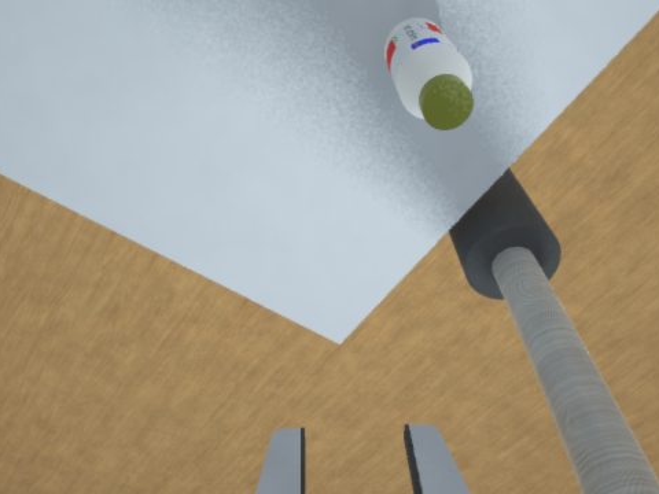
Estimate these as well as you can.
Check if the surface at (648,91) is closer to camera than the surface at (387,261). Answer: No.
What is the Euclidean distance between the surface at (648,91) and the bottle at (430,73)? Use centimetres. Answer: 108.6 cm.
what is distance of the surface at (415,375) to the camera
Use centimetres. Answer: 165.9 cm.
